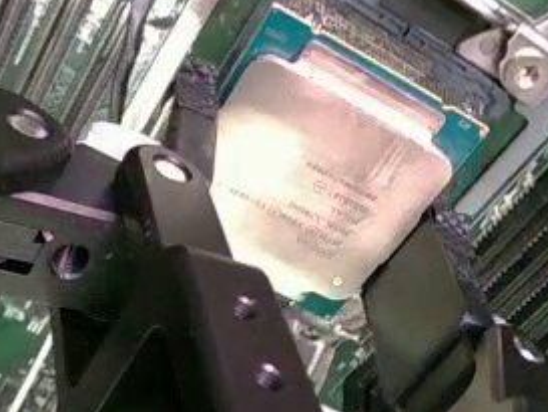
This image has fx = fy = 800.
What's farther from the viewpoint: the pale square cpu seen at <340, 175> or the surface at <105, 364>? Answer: the pale square cpu seen at <340, 175>
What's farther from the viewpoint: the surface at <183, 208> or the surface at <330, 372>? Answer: the surface at <330, 372>
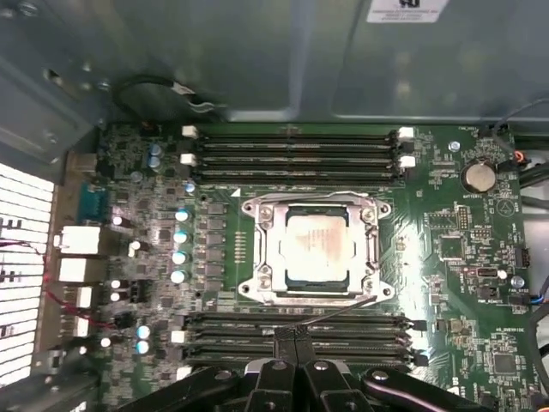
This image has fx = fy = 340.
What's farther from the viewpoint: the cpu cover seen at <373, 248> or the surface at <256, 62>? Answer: the cpu cover seen at <373, 248>
